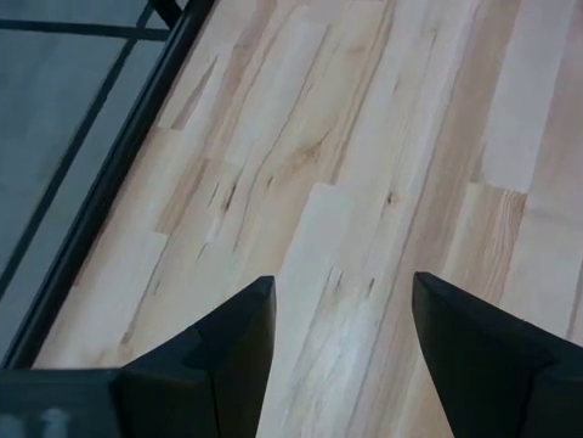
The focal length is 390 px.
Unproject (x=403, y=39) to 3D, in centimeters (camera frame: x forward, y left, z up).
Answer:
(38.4, -11.1, 17.7)

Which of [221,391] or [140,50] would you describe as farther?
[140,50]

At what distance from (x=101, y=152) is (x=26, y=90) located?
0.814 metres

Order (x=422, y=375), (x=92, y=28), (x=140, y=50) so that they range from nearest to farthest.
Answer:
(x=422, y=375)
(x=140, y=50)
(x=92, y=28)

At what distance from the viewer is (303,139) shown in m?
0.387

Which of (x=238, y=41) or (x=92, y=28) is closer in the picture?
(x=238, y=41)

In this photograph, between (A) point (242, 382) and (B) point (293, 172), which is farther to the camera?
(B) point (293, 172)

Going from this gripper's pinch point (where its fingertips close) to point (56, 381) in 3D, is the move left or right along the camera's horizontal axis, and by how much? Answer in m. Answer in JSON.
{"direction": "left", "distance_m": 0.036}

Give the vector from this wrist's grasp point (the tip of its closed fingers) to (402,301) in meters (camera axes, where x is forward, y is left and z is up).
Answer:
(0.193, -0.072, -0.043)

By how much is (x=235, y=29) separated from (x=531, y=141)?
352 millimetres

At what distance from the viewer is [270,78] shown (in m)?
0.429

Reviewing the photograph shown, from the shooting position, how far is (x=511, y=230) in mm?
290

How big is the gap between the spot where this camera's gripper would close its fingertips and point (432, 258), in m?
0.218

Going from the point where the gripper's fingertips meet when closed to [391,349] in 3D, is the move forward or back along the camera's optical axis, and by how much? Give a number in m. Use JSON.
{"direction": "forward", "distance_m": 0.184}

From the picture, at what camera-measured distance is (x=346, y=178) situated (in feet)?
1.165

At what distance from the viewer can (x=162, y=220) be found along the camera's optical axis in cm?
41.5

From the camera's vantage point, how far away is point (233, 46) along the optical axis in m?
0.467

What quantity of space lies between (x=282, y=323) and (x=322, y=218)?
97 mm

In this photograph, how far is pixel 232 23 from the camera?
18.96 inches

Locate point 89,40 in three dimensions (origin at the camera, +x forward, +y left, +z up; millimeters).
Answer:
(2111, 1069, 941)

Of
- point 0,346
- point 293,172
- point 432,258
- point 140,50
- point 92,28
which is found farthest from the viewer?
point 92,28

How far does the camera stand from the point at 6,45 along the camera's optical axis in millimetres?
2404

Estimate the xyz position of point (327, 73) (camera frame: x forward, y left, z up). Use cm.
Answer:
(40.4, -3.7, 14.9)

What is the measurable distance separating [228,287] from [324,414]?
5.33 inches

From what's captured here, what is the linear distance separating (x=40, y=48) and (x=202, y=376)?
2.795 meters

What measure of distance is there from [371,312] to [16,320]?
1.780 meters

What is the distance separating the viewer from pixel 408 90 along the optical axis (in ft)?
1.190
